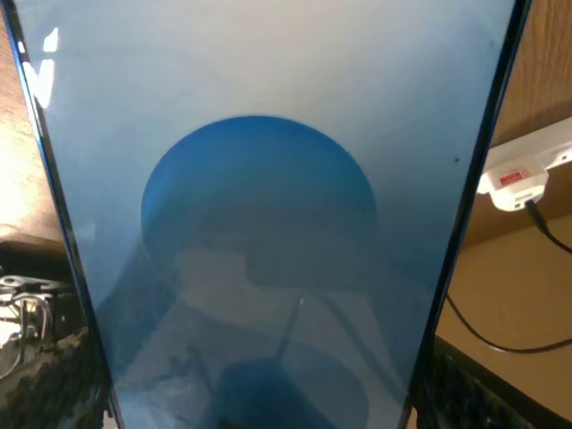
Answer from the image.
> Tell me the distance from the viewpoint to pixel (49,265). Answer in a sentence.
Pixel (49,265) is at a depth of 41.9 centimetres.
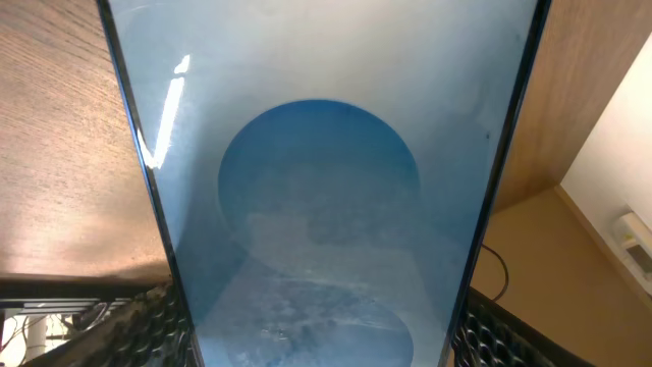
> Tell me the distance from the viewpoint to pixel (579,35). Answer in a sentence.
Pixel (579,35) is at a depth of 32.4 centimetres.
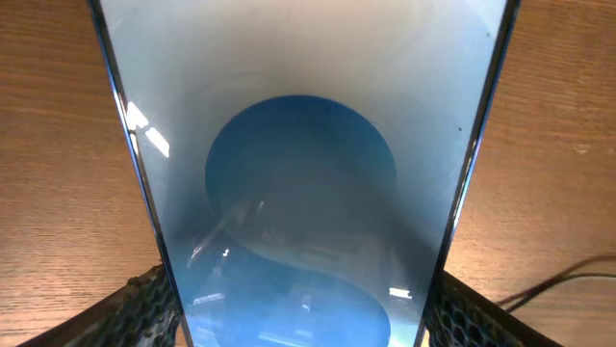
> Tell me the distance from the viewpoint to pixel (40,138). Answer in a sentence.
Pixel (40,138) is at a depth of 19.9 centimetres.
